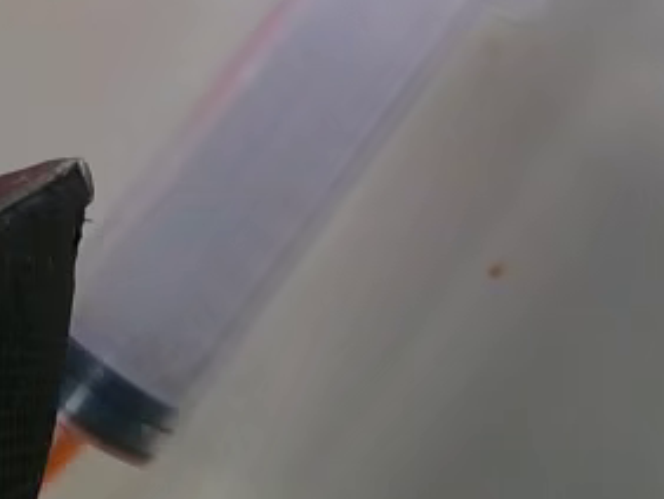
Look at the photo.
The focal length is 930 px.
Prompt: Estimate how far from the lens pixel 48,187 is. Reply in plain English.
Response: The z-distance from the camera to pixel 48,187 is 8.6 cm.

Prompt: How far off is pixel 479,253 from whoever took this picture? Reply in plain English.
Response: Pixel 479,253 appears at a camera distance of 18.2 cm.

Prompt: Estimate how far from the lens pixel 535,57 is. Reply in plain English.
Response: The camera is separated from pixel 535,57 by 19.3 cm.

